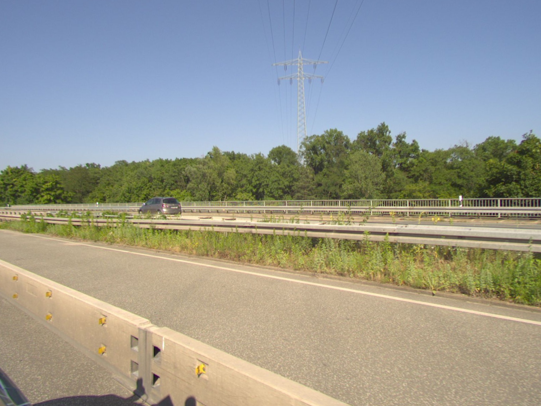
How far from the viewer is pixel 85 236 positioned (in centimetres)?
1449

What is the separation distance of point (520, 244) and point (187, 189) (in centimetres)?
6695

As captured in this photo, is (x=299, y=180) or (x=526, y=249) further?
(x=299, y=180)

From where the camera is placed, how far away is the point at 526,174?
62.1ft

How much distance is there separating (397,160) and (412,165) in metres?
5.77

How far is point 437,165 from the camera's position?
71.5 metres

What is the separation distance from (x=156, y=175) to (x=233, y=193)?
18995 millimetres

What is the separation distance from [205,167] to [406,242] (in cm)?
6795

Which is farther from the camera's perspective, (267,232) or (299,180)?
(299,180)

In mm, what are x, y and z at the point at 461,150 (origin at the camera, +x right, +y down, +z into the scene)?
(37231, -9955, 68276)

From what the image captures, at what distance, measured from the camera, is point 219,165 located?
2679 inches

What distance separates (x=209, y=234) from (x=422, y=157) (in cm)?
7503

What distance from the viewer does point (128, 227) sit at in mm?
13279

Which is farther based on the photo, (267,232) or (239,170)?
(239,170)

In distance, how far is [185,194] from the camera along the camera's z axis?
236 ft

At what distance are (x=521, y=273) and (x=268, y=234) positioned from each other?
5462 mm

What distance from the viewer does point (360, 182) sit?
6596 cm

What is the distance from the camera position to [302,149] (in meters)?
79.4

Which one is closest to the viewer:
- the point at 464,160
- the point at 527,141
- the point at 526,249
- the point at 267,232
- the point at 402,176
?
the point at 526,249

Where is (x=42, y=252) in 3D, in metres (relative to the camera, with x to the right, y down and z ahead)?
(-7.73, 1.63, 12.10)

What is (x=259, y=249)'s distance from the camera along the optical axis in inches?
358

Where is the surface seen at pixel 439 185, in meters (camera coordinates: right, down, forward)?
(31.55, -3.13, 65.62)

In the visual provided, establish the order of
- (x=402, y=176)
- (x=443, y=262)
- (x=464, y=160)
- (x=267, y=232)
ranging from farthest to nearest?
(x=402, y=176) → (x=464, y=160) → (x=267, y=232) → (x=443, y=262)
